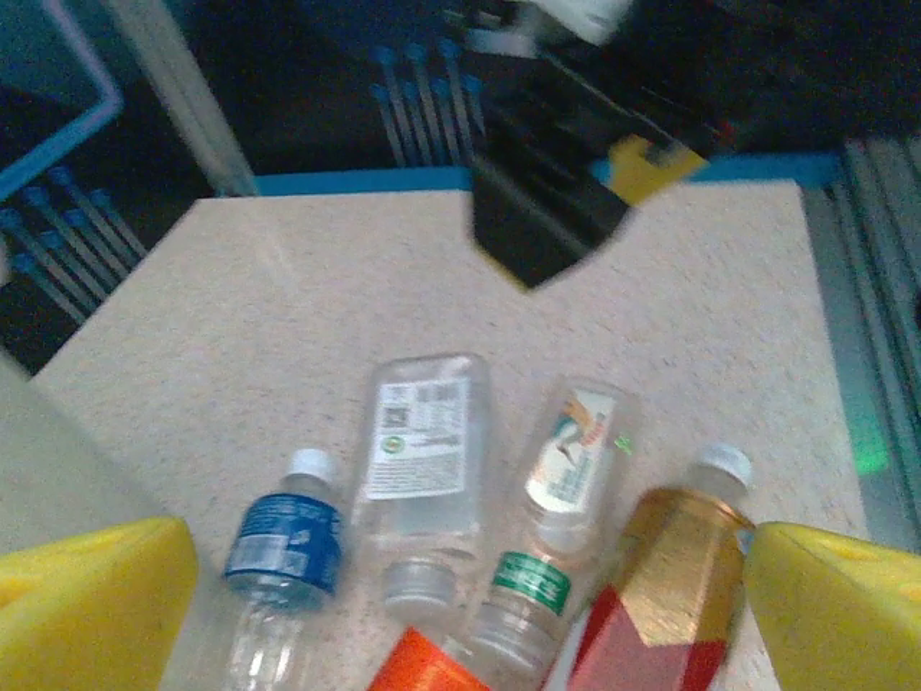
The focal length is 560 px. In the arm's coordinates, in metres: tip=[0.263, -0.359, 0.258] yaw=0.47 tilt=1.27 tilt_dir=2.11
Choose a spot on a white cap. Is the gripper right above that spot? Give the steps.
White cap: pixel (721, 457)
Going straight down, the gripper lands: below the picture
Gap right in the picture ~ 0.100 m
Gap up in the picture ~ 0.132 m
Picture right, in the arm's axes = (cos(yaw), sin(yaw)) = (cos(0.47), sin(0.47)) = (0.892, 0.453)
Picture up, in the arm's axes = (-sin(yaw), cos(yaw)) = (-0.453, 0.892)
Move = gap right * picture right + gap up * picture up = 0.100 * (0.892, 0.453) + 0.132 * (-0.453, 0.892) = (0.029, 0.163) m
Target = tip + move = (0.263, -0.359) + (0.029, 0.163) = (0.292, -0.196) m
Distance to move = sqrt(0.029**2 + 0.163**2) = 0.166 m
Lined up (within 0.02 m)? 0.166 >= 0.02, so no
